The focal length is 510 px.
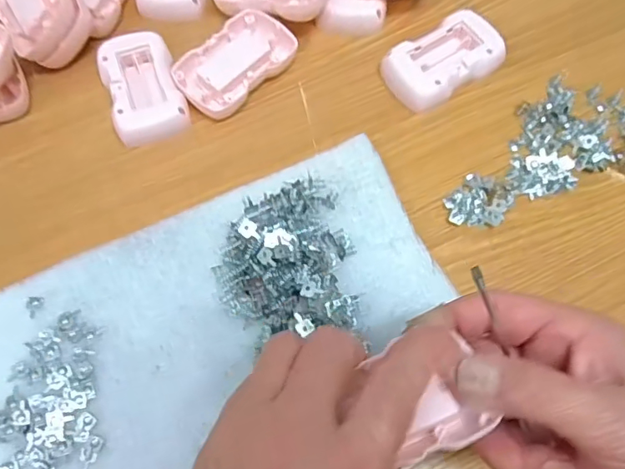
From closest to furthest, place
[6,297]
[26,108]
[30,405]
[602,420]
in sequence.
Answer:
[602,420] < [30,405] < [6,297] < [26,108]

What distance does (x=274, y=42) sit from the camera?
40.4 cm

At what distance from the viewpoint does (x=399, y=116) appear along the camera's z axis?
392mm

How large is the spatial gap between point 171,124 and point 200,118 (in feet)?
0.070

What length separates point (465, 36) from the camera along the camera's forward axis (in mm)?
409

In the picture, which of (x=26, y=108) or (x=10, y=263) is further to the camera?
(x=26, y=108)

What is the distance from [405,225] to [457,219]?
37 millimetres

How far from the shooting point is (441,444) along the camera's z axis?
19.9 centimetres

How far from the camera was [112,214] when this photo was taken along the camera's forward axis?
0.356 metres

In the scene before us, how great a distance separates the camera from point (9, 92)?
38.0 centimetres

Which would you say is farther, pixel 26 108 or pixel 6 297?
pixel 26 108

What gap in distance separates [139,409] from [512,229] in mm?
270

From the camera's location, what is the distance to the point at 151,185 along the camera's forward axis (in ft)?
1.186

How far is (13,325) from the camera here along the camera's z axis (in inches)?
11.94

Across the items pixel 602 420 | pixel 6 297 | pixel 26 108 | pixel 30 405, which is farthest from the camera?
pixel 26 108

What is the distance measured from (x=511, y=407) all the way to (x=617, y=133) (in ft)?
0.904

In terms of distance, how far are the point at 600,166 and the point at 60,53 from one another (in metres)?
0.394

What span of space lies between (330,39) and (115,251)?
23.3cm

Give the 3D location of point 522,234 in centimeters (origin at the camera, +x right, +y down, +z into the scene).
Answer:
(14.2, 0.3, 35.2)

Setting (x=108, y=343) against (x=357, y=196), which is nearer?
(x=108, y=343)

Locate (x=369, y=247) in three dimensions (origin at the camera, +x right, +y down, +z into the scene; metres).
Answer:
(0.036, 0.010, 0.334)

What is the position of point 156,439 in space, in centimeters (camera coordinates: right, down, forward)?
(-9.1, 11.9, 27.7)

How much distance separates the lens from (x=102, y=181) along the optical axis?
36.4 cm
